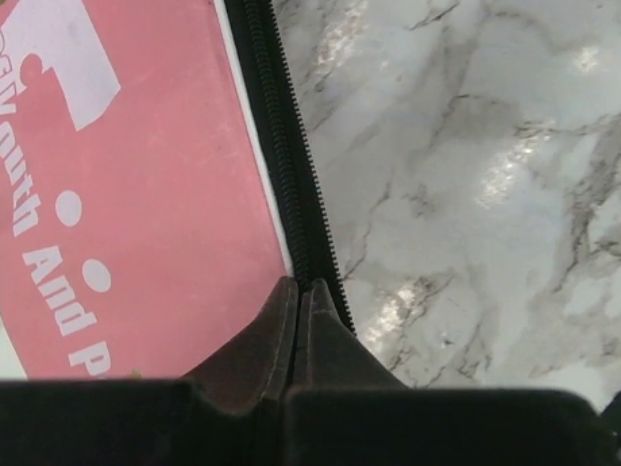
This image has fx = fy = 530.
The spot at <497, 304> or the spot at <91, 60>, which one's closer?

the spot at <91, 60>

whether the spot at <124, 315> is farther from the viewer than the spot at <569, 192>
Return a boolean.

false

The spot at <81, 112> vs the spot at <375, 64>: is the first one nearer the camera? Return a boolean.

true

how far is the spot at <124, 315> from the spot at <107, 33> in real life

around 0.086 m

